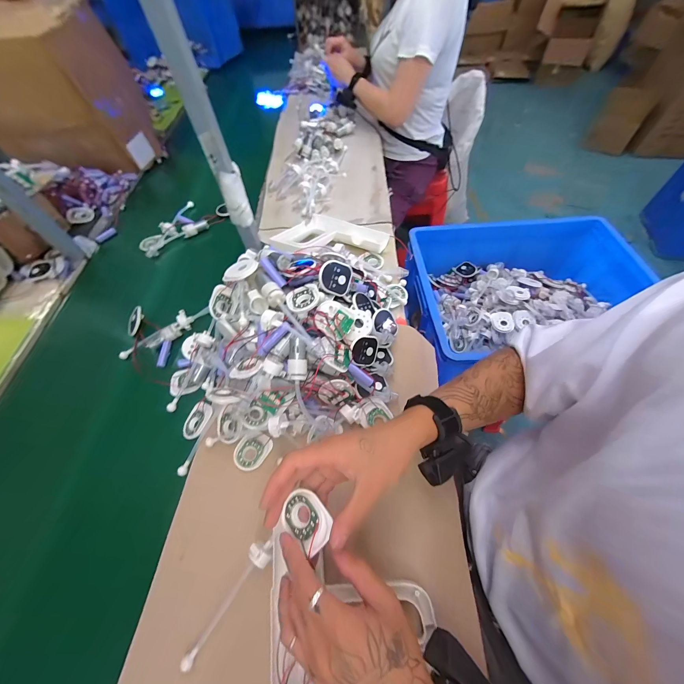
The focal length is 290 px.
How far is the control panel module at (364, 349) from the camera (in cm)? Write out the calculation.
Edges: (364, 336), (364, 366)
Physical size: about 4.8 cm
Apparent size = 366 - 336 = 30 px
Distance from the camera = focal length * physical size / apparent size = 290 * 4.8 / 30 = 46.4 cm
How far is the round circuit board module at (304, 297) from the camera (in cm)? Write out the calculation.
Edges: (285, 297), (322, 297)
Physical size: about 5.2 cm
Apparent size = 322 - 285 = 37 px
Distance from the camera = focal length * physical size / apparent size = 290 * 5.2 / 37 = 40.8 cm
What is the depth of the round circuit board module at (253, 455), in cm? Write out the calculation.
Edges: (234, 450), (271, 450)
Physical size: about 5.8 cm
Apparent size = 271 - 234 = 37 px
Distance from the camera = focal length * physical size / apparent size = 290 * 5.8 / 37 = 45.5 cm
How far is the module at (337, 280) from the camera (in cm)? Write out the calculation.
Edges: (335, 260), (335, 296)
Physical size: about 5.7 cm
Apparent size = 296 - 260 = 36 px
Distance from the camera = focal length * physical size / apparent size = 290 * 5.7 / 36 = 45.9 cm
